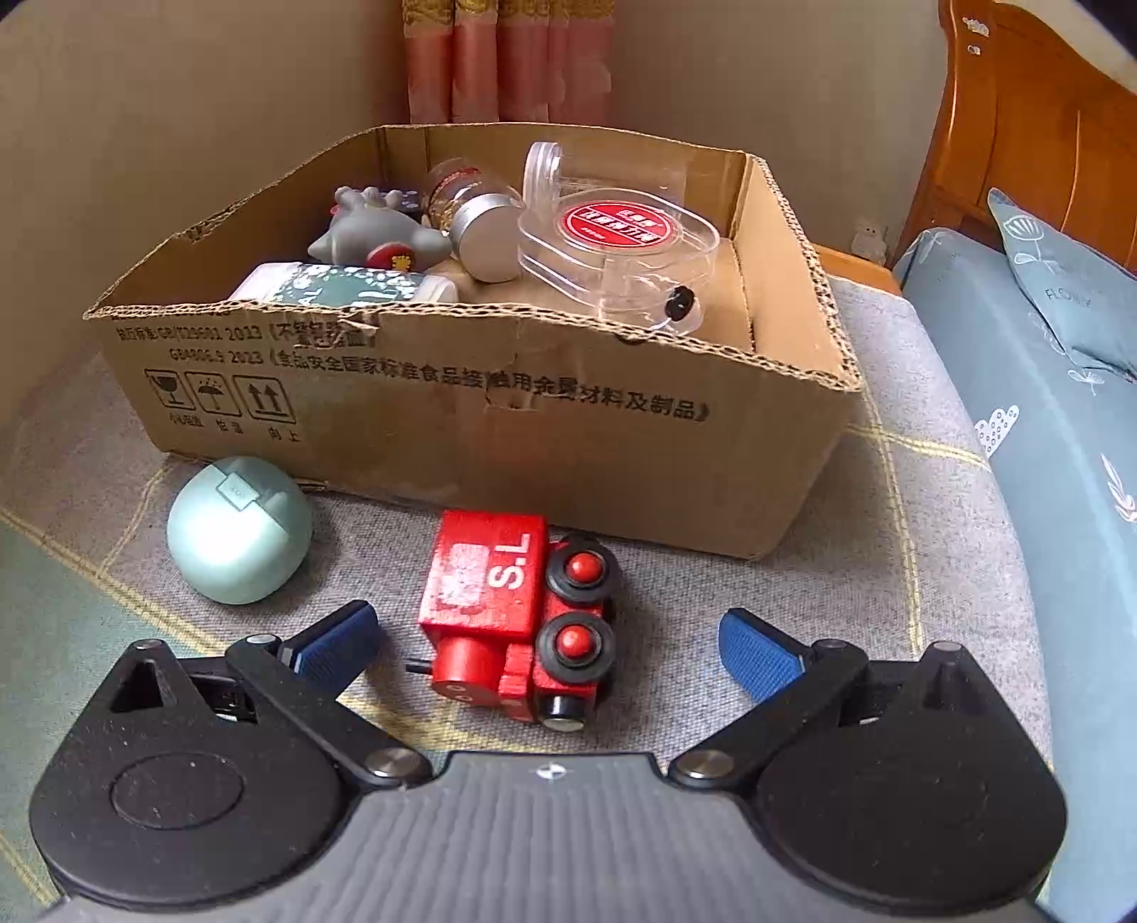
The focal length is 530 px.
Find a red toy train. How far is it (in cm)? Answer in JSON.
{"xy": [515, 607], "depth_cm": 12.6}
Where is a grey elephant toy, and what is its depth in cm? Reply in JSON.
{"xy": [369, 232], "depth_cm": 18.9}
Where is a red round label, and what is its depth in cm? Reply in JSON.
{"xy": [625, 226], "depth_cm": 19.4}
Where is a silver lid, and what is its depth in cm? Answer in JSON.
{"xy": [483, 228], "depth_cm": 21.2}
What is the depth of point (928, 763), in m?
0.046
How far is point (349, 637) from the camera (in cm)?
11.3
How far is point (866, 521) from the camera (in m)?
0.179
